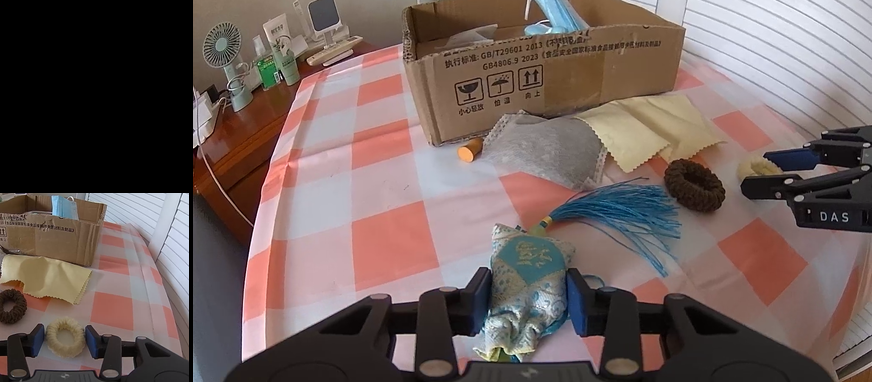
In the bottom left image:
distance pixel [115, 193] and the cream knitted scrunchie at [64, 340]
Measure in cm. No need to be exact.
70 cm

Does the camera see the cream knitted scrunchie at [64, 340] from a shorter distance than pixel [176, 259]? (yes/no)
yes

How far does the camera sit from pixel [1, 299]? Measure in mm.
160 mm

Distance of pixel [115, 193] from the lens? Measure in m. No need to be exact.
0.62 m

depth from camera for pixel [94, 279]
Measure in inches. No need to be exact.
10 in

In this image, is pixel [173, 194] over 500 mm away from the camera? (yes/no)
no

